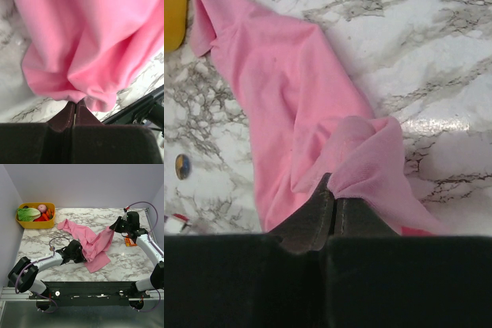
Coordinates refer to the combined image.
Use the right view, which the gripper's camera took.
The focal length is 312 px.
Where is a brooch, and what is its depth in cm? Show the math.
Location: (182, 166)
Opposite edges: (183, 154), (183, 179)
Size in pixels = 179 - 154 = 25 px
True size ≈ 4.3 cm
Depth = focal length · true size / size in pixels = 312 · 4.3 / 25 = 53.7 cm
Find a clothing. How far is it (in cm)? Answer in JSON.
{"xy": [279, 90], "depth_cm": 38.2}
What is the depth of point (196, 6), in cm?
42.5
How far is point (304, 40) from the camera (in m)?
0.374
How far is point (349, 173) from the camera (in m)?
0.135
